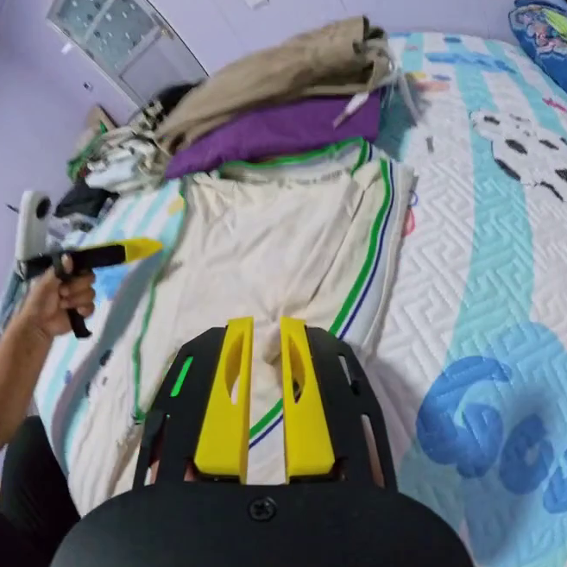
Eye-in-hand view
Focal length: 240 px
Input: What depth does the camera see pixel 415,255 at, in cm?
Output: Approximately 20.1 cm.
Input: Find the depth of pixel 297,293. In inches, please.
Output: About 8.2 in from the camera.
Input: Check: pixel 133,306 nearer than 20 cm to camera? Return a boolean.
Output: False
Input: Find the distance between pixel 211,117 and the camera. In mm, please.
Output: That's 311 mm.
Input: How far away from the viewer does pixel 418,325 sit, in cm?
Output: I'd say 17.5 cm.
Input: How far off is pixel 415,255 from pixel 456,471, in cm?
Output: My estimate is 17.5 cm.
